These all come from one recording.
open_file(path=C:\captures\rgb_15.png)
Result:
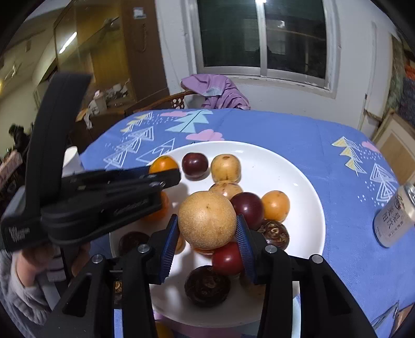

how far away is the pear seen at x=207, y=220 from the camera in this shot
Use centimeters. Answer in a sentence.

The pear seen at x=207, y=220 appears at a camera distance of 10.3 centimetres.

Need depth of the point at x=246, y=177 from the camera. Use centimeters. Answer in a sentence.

The point at x=246, y=177 lies at roughly 23.6 centimetres from the camera.

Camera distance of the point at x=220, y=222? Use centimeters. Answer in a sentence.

The estimated depth of the point at x=220, y=222 from the camera is 10.5 centimetres.

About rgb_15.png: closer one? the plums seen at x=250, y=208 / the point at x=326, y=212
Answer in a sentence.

Of the plums seen at x=250, y=208 and the point at x=326, y=212, the lower depth value goes to the plums seen at x=250, y=208.

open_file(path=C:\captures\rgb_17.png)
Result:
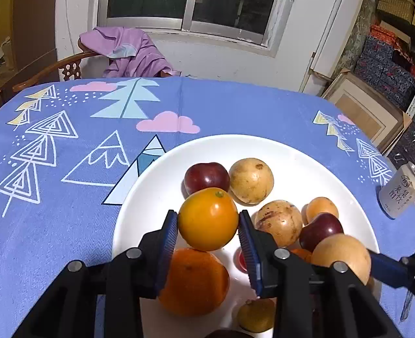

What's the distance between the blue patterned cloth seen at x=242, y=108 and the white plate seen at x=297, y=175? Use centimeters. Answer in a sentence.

The blue patterned cloth seen at x=242, y=108 and the white plate seen at x=297, y=175 are 16.6 centimetres apart.

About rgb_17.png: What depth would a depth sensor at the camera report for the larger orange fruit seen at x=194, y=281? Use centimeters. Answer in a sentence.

The larger orange fruit seen at x=194, y=281 lies at roughly 10.2 centimetres from the camera.

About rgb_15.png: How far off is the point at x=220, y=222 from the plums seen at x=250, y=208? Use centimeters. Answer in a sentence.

In the real scene, the plums seen at x=250, y=208 and the point at x=220, y=222 are separated by 4.9 centimetres, point to point.

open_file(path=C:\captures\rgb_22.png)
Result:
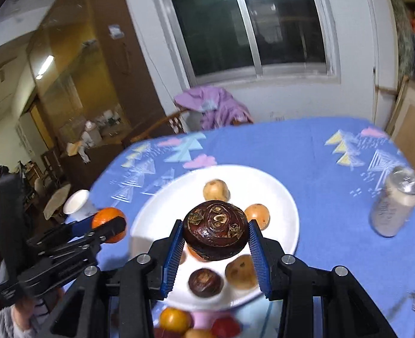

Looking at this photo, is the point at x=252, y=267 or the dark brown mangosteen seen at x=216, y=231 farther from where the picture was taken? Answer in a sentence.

Depth comparison of the point at x=252, y=267 and the dark brown mangosteen seen at x=216, y=231: the farther is the point at x=252, y=267.

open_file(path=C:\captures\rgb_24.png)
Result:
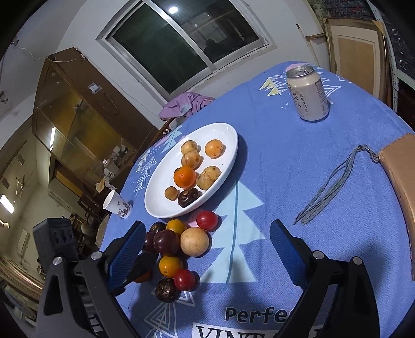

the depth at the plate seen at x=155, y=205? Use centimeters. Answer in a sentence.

The plate seen at x=155, y=205 is at a depth of 34.0 centimetres.

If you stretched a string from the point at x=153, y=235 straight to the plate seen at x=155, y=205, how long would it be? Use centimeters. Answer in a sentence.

In the real scene, the point at x=153, y=235 and the plate seen at x=155, y=205 are separated by 9.5 centimetres, point to point.

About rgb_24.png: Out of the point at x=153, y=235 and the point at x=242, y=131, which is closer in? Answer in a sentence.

Comparing how far the point at x=153, y=235 and the point at x=242, y=131 are from the camera, the nearer is the point at x=153, y=235.

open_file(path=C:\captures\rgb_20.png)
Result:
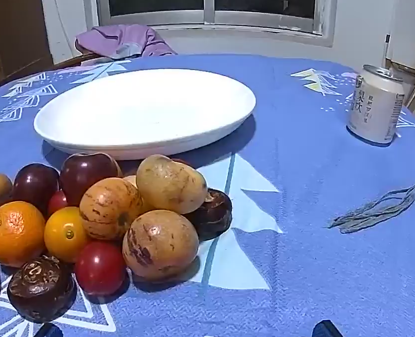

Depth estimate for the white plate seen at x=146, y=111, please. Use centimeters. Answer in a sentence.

The white plate seen at x=146, y=111 appears at a camera distance of 38.8 centimetres.

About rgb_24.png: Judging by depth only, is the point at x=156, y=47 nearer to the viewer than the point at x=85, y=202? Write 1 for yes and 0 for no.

1

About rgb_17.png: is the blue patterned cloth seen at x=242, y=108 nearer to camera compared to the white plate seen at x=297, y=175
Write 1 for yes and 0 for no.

0

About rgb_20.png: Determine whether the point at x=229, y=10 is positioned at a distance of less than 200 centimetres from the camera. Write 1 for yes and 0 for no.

1

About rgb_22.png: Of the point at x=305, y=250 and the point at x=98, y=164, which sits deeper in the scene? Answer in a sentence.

Comparing the point at x=98, y=164 and the point at x=305, y=250, the more distant object is the point at x=98, y=164.

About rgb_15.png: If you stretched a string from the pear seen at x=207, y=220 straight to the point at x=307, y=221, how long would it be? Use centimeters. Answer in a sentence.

The vector from the pear seen at x=207, y=220 to the point at x=307, y=221 has a length of 13.3 centimetres.

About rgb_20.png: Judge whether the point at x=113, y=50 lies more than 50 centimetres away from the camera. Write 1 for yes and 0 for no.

1

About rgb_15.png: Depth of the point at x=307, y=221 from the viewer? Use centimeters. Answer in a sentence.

Looking through the camera, the point at x=307, y=221 is about 15.6 centimetres away.

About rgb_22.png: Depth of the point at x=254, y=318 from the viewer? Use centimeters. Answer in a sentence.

The distance from the camera to the point at x=254, y=318 is 15.8 centimetres.

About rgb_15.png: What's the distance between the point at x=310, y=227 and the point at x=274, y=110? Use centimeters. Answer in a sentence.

The vector from the point at x=310, y=227 to the point at x=274, y=110 has a length of 117.2 centimetres.

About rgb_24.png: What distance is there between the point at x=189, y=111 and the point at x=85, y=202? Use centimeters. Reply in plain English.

Straight-line distance, the point at x=189, y=111 to the point at x=85, y=202: 170.9 centimetres.

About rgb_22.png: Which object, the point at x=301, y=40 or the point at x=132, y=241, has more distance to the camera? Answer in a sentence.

Measured from the camera, the farther of the point at x=301, y=40 and the point at x=132, y=241 is the point at x=301, y=40.

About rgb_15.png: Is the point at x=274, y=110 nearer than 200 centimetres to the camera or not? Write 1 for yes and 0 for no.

1

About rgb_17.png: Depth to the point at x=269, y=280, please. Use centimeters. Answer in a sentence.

The camera's distance to the point at x=269, y=280 comes out to 6.5 centimetres.

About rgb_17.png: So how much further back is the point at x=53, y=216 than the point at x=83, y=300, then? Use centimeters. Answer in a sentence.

The distance from the camera to the point at x=53, y=216 exceeds that to the point at x=83, y=300 by 9.6 centimetres.

